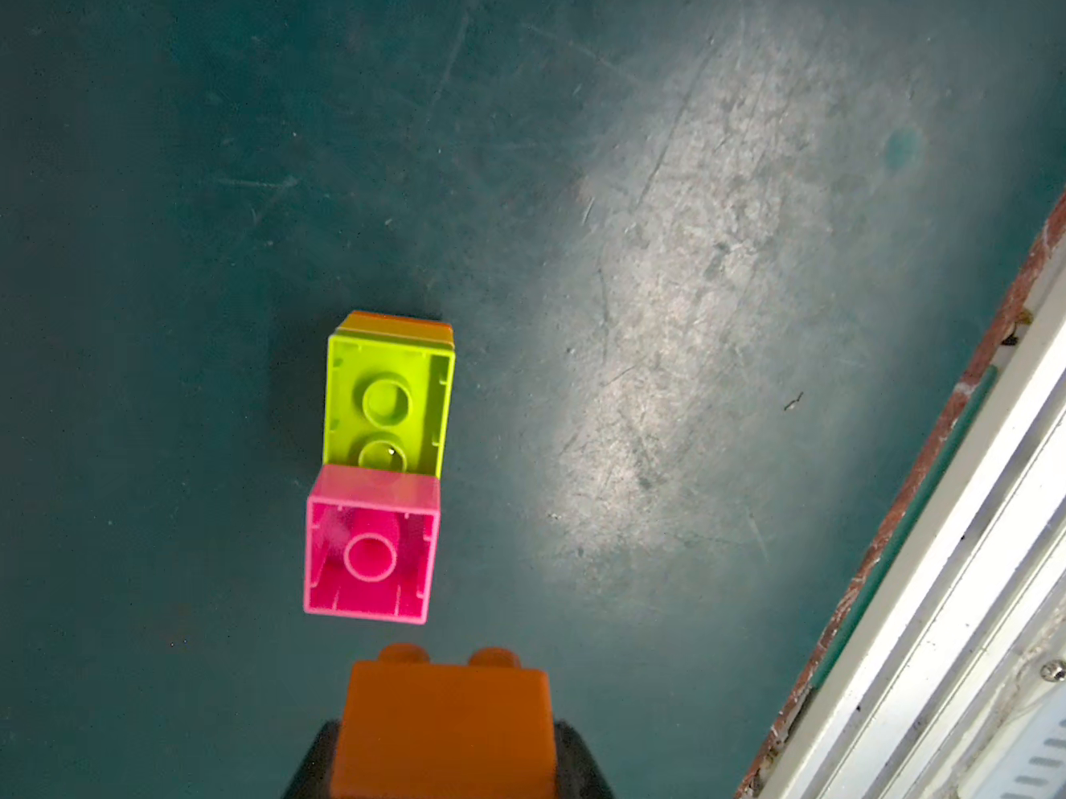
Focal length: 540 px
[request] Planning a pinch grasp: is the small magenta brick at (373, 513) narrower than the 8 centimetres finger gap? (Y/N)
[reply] Y
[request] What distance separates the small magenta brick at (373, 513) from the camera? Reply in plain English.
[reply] Approximately 13.9 centimetres.
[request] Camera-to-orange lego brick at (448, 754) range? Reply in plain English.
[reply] Around 7.7 centimetres.
